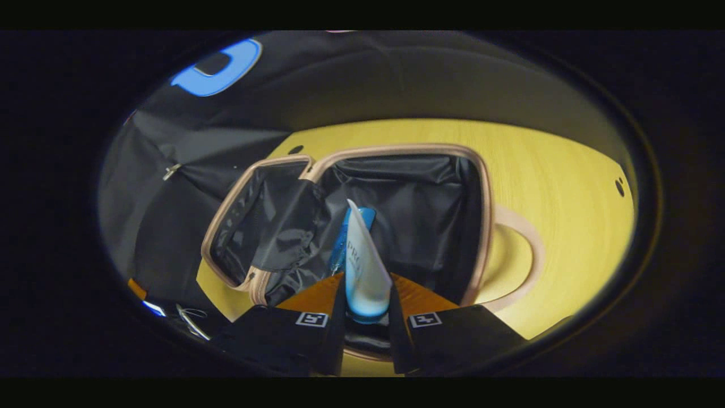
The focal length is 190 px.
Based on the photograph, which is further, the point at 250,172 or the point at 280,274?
the point at 250,172

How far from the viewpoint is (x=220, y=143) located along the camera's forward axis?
38.5cm

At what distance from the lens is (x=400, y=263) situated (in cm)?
19.1

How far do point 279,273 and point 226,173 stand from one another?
20.61 inches

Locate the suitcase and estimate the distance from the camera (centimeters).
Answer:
(481, 187), 14.3 centimeters

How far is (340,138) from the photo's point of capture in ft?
1.244

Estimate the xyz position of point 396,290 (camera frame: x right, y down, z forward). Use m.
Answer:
(0.022, 0.062, 0.108)

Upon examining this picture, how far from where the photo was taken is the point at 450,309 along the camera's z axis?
0.241 ft

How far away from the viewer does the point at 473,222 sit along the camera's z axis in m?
0.146

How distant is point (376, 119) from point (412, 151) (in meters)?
0.228

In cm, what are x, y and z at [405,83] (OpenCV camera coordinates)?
(7.5, -25.5, 24.6)

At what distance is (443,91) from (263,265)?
422mm

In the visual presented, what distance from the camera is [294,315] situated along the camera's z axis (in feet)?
0.225

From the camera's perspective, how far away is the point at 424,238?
194mm

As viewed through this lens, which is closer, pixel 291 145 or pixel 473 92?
pixel 473 92

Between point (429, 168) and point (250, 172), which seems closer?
point (429, 168)

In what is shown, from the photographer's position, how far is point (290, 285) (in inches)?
8.25

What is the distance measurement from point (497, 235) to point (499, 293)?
0.273 feet
